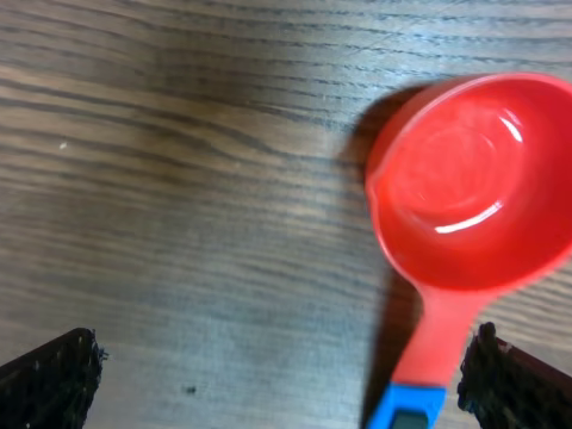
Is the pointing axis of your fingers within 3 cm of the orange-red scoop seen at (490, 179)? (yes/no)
No
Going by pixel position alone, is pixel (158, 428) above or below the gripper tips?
Below
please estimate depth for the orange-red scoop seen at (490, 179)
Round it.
13 cm
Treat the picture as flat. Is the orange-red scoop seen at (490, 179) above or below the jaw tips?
Above
